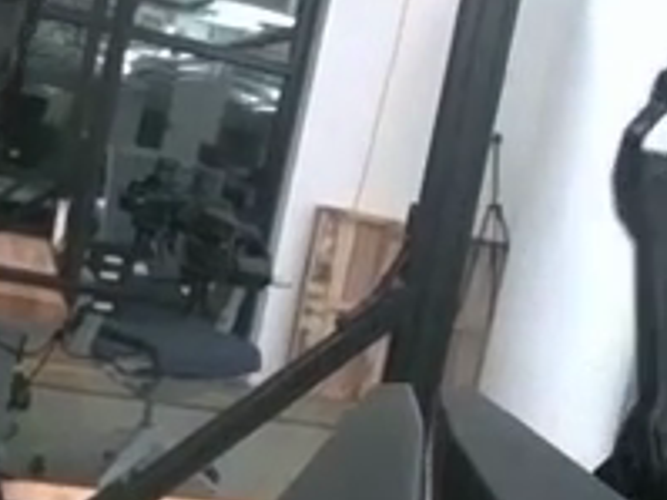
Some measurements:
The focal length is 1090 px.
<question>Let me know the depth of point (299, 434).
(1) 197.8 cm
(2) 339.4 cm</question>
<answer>(2)</answer>
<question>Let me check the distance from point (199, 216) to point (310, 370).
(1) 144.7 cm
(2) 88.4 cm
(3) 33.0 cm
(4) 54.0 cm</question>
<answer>(1)</answer>
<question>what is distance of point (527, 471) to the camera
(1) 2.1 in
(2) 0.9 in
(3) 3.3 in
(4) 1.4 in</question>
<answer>(3)</answer>
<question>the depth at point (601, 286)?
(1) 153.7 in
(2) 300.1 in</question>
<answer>(1)</answer>
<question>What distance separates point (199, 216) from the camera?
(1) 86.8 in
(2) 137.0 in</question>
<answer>(1)</answer>
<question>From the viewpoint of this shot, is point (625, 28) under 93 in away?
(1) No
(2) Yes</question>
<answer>(1)</answer>
